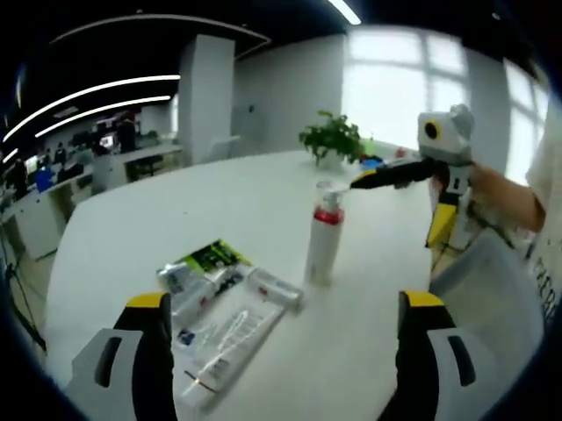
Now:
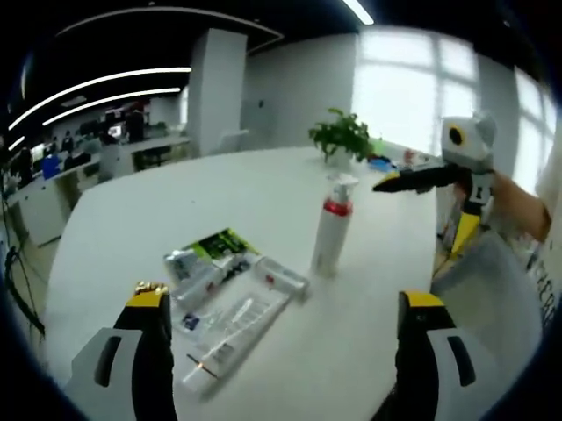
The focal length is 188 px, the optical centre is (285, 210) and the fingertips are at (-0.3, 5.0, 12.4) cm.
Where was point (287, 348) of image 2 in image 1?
[283, 360]
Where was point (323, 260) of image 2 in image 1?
[317, 269]
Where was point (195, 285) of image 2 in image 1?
[188, 300]
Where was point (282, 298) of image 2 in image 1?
[276, 310]
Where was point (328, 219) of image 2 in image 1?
[320, 228]
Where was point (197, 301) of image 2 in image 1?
[191, 316]
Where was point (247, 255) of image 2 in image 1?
[239, 267]
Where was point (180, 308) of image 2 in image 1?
[175, 324]
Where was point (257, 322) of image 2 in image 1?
[251, 336]
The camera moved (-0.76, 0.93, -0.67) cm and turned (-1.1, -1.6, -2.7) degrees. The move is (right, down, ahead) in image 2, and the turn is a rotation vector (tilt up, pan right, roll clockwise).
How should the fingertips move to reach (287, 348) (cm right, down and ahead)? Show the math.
Match in image 1: (283, 360)
Lens distortion: too large to triangulate
Depth ~ 18.4 cm
Right of the camera ~ 0.2 cm
Down from the camera ~ 16.8 cm
From the fingertips = (right, down, depth) - fingertips = (0.2, 16.8, 18.4) - (-0.3, 5.0, 12.4) = (0.5, 11.8, 6.0) cm
Between the fingers? no
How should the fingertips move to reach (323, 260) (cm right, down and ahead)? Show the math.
Match in image 1: (317, 269)
Lens distortion: small
With the camera's turn undone = (317, 269) rotated by (1.1, 1.6, 2.7) degrees = (319, 267)
Parallax in y = 267 - 260 = 7 px, too small to triangulate
Depth ~ 28.4 cm
Right of the camera ~ 5.9 cm
Down from the camera ~ 7.7 cm
From the fingertips = (right, down, depth) - fingertips = (5.9, 7.7, 28.4) - (-0.3, 5.0, 12.4) = (6.2, 2.7, 16.0) cm
Between the fingers? no
